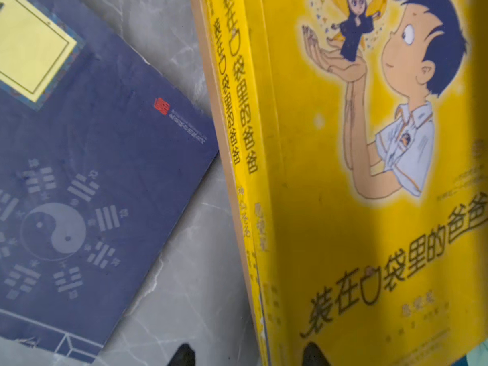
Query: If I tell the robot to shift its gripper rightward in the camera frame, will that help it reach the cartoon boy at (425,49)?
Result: yes
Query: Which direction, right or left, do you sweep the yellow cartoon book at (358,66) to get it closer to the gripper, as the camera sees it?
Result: left
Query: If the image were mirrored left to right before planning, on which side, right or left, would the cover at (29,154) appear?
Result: right
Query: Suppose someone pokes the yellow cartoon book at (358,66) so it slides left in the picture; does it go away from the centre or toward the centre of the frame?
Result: toward the centre
